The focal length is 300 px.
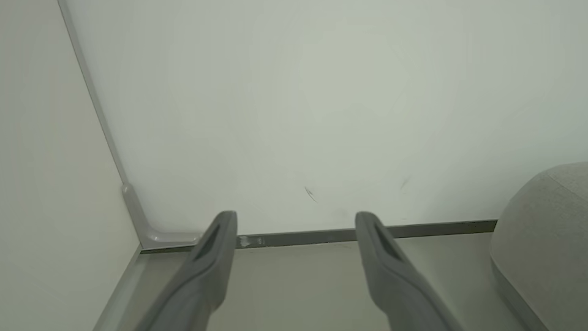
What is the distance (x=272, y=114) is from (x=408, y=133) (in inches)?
14.29

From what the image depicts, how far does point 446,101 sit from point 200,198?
0.724m

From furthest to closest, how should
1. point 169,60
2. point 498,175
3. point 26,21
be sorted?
point 498,175
point 169,60
point 26,21

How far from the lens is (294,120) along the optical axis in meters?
0.792

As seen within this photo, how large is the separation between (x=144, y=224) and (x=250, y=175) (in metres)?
0.352

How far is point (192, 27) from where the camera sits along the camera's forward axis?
70.9 cm

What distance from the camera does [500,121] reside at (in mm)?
790

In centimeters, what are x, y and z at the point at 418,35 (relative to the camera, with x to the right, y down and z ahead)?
(28.4, -29.7, 70.6)

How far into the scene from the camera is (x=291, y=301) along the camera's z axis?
74.5 centimetres

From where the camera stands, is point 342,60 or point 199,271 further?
point 342,60

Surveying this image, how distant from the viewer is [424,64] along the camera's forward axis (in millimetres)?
731

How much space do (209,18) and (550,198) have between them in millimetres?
800

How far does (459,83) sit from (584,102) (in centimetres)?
36.2

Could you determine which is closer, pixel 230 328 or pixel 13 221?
pixel 13 221

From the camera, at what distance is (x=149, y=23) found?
70.7 cm

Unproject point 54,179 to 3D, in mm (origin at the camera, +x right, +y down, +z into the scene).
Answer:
(-474, 27, 589)

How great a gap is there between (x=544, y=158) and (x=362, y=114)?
22.29 inches

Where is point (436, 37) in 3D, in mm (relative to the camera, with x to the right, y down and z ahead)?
(328, -295, 706)

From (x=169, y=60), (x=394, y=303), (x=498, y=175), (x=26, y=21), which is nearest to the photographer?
(x=394, y=303)

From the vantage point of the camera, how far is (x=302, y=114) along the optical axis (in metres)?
0.785

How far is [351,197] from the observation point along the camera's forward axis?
889mm

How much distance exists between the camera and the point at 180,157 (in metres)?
0.832

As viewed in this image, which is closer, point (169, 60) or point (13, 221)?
point (13, 221)
